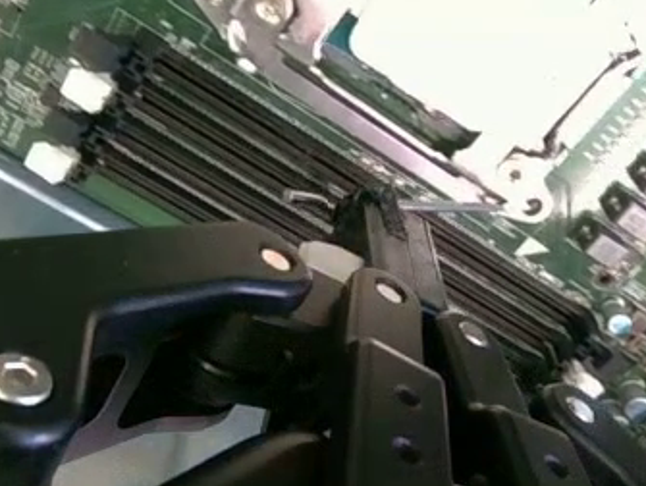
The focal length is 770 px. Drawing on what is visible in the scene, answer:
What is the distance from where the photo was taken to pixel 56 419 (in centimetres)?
7.0

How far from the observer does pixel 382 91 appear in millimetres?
180

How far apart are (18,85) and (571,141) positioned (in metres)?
0.133

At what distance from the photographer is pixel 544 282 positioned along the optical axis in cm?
21.0

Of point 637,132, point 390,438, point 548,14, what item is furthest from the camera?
point 637,132

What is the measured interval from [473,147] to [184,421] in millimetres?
104

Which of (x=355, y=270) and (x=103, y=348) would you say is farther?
(x=355, y=270)

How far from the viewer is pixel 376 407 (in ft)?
0.283

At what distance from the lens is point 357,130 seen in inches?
7.35

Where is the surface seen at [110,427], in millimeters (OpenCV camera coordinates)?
(-27, 24, 97)

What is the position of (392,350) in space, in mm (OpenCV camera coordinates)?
(9, 14, 100)

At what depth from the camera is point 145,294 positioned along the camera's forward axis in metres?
0.092

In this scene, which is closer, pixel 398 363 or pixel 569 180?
pixel 398 363

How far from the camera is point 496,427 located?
3.84 inches

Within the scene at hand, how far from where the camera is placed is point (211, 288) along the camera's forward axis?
0.100m

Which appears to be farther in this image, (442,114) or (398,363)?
(442,114)

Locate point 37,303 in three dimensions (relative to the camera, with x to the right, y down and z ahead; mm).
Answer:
(-31, 7, 82)

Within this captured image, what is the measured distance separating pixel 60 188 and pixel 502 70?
0.366 feet

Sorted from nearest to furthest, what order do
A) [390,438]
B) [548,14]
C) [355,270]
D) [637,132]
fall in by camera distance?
[390,438]
[355,270]
[548,14]
[637,132]

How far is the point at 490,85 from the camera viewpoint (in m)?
0.175

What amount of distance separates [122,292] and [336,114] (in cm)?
10.4

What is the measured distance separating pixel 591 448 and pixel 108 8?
0.451 ft

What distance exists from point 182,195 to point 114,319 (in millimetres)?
110
